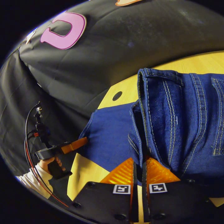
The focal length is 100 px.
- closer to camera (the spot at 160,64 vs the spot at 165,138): The spot at 165,138.
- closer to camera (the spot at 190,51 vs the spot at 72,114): The spot at 190,51.
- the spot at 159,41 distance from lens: 22.0 centimeters.
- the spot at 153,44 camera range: 24.1 centimeters.
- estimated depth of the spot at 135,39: 24.9 centimeters.
